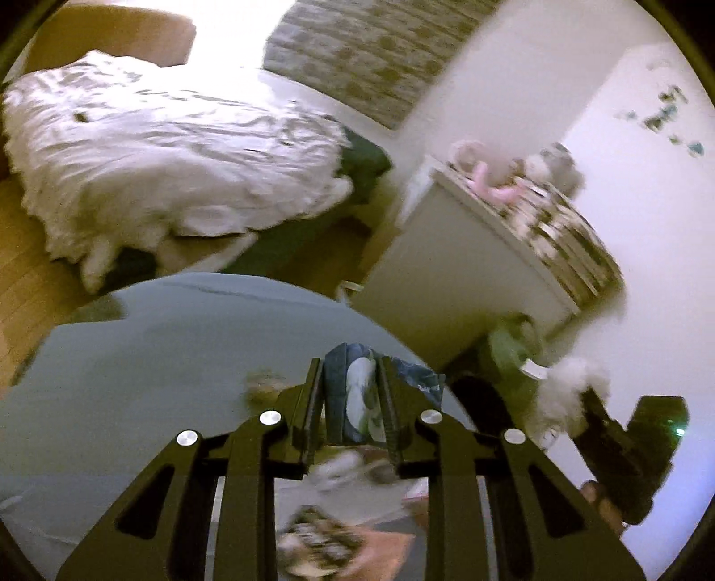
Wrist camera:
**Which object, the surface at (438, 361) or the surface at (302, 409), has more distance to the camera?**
the surface at (438, 361)

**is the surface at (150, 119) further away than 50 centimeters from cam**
yes

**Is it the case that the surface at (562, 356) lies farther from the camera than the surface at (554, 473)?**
yes

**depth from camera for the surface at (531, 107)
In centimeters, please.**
112.1 centimeters

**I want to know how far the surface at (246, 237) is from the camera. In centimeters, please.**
57.5 centimeters

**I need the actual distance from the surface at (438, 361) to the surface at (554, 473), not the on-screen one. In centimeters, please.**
84.7 centimeters

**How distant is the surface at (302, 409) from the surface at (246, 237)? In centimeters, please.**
56.5 centimeters

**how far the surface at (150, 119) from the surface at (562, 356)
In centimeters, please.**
168.9 centimeters

